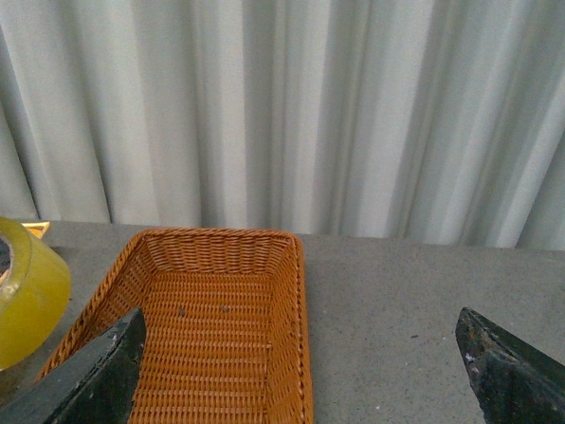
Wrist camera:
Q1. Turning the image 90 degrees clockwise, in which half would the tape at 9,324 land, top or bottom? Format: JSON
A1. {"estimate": "top"}

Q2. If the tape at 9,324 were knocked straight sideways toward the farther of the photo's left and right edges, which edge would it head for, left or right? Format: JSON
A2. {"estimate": "right"}

